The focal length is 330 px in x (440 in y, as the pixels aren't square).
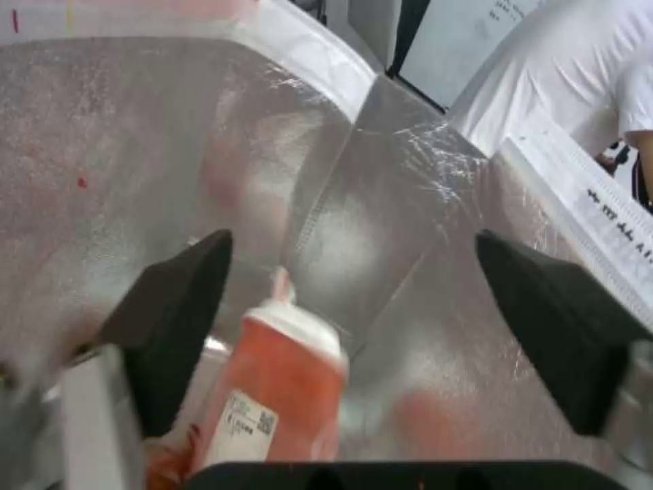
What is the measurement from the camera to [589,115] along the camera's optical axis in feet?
2.39

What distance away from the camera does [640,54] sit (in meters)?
0.64

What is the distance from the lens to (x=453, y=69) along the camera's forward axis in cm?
214.8

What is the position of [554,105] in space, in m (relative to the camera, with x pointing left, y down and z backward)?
(-0.522, -0.241, -0.737)

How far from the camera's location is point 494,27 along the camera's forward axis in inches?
78.15

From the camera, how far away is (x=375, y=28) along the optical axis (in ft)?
4.71

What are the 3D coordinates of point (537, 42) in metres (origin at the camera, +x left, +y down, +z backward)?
(-0.488, -0.352, -0.744)

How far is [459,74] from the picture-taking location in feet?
7.04

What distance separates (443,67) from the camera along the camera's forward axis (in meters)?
2.16

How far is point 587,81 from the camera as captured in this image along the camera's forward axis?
70.2 centimetres

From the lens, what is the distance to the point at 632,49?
64.9 centimetres
